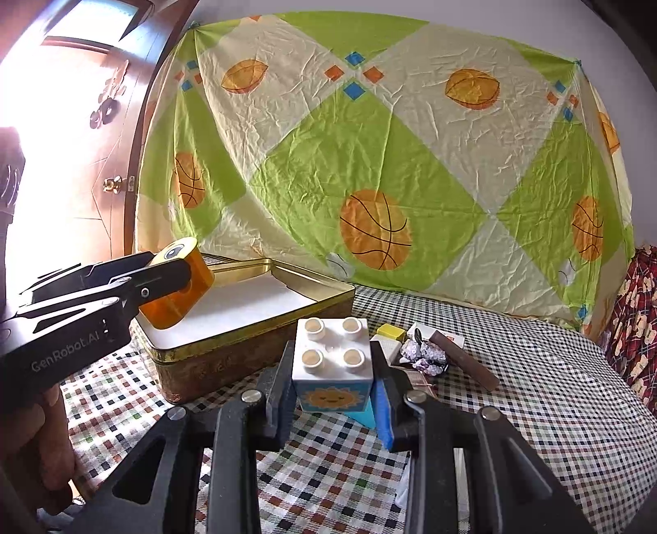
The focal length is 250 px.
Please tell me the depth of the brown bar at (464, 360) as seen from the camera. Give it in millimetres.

239

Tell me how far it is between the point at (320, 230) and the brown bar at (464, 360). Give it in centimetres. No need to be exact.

39

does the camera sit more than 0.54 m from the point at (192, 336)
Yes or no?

no

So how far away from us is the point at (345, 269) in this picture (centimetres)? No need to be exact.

56

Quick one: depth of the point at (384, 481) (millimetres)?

126

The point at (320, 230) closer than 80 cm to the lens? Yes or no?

yes

